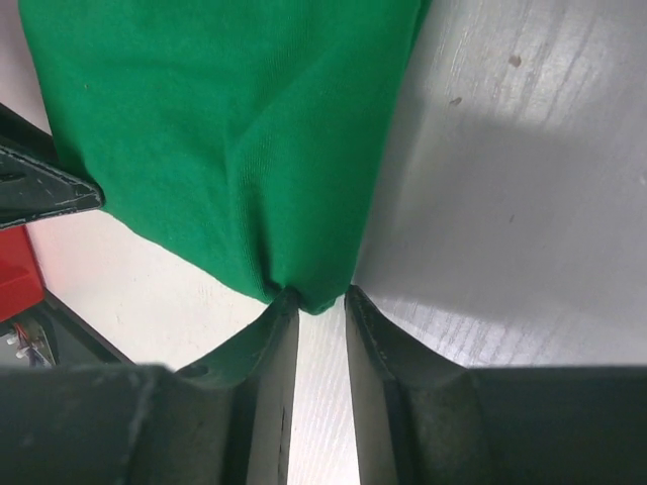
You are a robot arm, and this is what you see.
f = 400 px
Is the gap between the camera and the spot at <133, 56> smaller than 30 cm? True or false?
true
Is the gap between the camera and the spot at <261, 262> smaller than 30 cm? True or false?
true
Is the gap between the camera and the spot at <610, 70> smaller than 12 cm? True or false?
true
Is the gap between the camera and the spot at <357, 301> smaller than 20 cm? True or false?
true
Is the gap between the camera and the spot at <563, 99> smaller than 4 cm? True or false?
false
